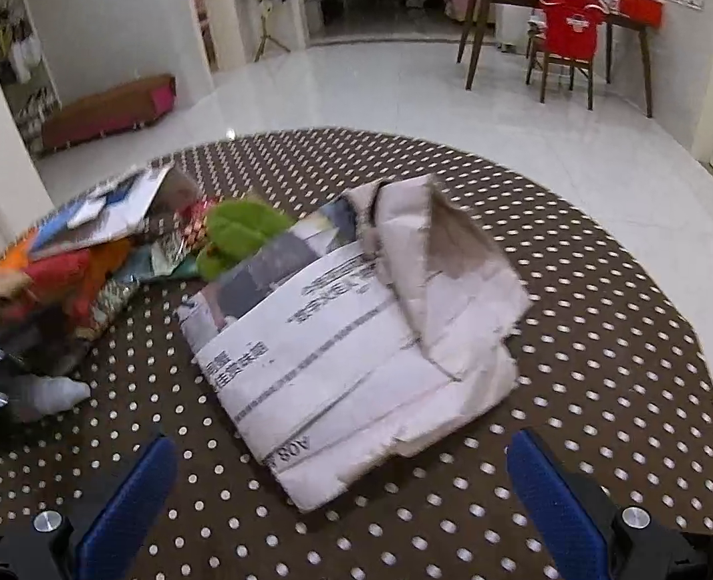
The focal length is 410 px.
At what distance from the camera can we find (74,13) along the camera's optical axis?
2218mm

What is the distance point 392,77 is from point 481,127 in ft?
3.67

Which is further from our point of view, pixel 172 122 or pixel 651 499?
pixel 172 122

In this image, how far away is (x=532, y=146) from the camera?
1.91 meters

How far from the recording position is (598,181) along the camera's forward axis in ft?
5.45

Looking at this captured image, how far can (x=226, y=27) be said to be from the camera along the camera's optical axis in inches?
133.00

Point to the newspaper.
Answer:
[354, 345]

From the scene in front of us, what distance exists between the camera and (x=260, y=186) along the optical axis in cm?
29.0

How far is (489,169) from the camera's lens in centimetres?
27.4

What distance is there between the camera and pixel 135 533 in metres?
0.07

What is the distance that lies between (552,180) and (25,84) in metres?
4.12

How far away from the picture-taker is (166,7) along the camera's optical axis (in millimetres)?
2347

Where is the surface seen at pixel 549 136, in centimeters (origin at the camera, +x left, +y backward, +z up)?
(-106.4, -200.7, 85.7)

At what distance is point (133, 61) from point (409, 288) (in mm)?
3561

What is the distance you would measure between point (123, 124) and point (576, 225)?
3304 millimetres

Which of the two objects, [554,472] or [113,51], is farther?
[113,51]

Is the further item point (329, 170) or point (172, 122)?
point (172, 122)

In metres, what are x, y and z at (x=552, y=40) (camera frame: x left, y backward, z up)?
(-1.261, -2.091, 1.616)
